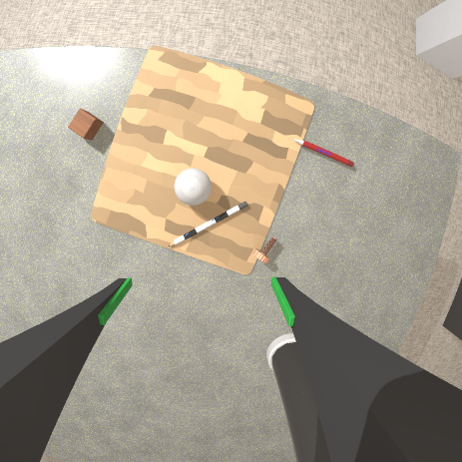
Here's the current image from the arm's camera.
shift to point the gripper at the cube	Left: 0.202 m / up: 0.136 m
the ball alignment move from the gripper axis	Left: 0.028 m / up: 0.031 m
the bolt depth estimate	0.464 m
